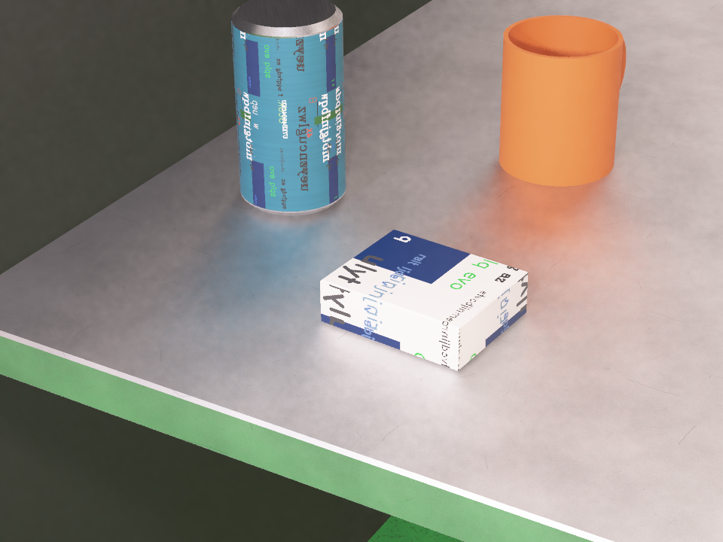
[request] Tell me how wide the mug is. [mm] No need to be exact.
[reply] 72 mm
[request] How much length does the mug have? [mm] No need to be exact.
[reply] 113 mm
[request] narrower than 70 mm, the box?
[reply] No
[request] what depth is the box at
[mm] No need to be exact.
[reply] 827 mm
